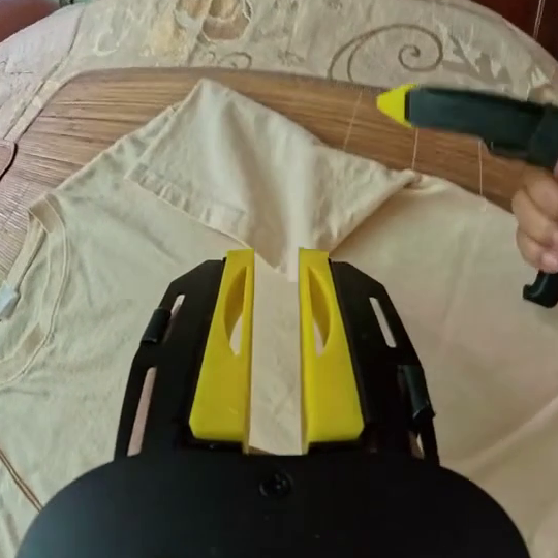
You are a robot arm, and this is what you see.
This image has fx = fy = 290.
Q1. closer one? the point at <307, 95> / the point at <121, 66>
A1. Going with the point at <307, 95>.

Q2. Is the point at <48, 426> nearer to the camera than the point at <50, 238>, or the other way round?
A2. The closer one is the point at <48, 426>.

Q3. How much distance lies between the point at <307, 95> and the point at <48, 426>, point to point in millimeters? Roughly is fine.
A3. My estimate is 511 mm.

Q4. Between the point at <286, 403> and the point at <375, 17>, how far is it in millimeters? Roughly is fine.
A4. Close to 522 mm.

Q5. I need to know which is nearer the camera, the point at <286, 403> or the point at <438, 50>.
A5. The point at <286, 403>, by the look of it.

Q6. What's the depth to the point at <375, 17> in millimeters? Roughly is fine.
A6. 314 mm from the camera.

